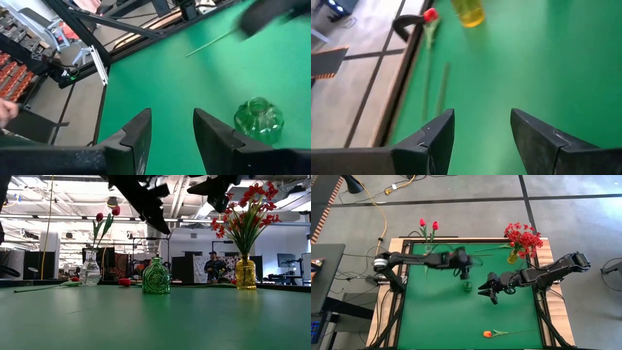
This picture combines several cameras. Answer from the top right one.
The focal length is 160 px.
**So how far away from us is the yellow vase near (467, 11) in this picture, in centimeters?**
36.0 cm

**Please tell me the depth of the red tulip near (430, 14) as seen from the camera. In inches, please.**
16.5 in

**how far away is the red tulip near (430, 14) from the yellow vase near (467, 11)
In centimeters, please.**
11.9 cm

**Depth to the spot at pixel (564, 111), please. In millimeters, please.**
242 mm

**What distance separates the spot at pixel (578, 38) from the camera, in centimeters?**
28.2 cm

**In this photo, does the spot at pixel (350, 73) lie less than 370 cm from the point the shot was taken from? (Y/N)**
Y

